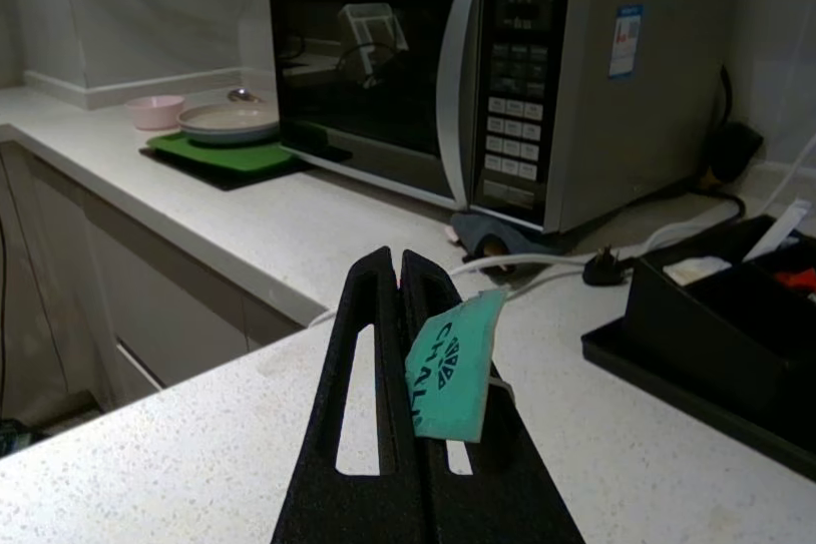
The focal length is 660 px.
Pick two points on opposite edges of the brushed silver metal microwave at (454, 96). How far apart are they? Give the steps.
True span ≈ 56.5 cm
Edge pixels: (279, 104), (718, 85)
Span in the image = sqrt((718 - 279)^2 + (104 - 85)^2) = 439 px
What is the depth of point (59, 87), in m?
1.55
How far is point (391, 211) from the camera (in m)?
0.83
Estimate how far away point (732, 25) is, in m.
0.77
